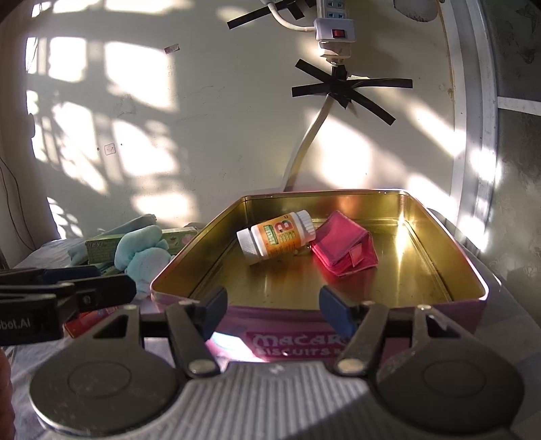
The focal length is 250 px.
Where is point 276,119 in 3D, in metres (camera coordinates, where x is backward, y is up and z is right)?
(-0.427, 0.207, -0.002)

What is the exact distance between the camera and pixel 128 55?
0.360 m

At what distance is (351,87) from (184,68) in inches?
12.44

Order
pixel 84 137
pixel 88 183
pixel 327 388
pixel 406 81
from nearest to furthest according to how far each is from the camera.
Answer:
pixel 327 388 → pixel 406 81 → pixel 84 137 → pixel 88 183

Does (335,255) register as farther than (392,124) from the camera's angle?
No

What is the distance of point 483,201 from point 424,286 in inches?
11.84

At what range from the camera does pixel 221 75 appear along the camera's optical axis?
0.391 m

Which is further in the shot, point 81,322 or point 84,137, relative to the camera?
point 84,137

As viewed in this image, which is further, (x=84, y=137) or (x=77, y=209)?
(x=77, y=209)

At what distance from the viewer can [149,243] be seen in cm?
32.8

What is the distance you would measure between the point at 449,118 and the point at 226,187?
49.1cm

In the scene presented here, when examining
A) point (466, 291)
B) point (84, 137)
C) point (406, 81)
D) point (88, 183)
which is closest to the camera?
point (466, 291)

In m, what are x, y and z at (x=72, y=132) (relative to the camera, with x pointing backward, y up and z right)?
(-0.436, 0.252, -0.514)

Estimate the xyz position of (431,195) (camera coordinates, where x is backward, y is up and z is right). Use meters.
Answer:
(-0.470, 0.081, 0.334)

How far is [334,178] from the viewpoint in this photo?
18.55 inches

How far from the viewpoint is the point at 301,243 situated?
1.152 ft

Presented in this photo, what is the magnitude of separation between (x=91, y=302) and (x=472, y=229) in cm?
62.7

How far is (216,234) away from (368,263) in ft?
0.718

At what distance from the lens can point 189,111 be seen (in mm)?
423

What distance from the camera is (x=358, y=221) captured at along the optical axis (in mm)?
445

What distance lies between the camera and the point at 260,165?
469 mm

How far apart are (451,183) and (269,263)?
0.431 meters

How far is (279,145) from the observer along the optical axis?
44.9 cm
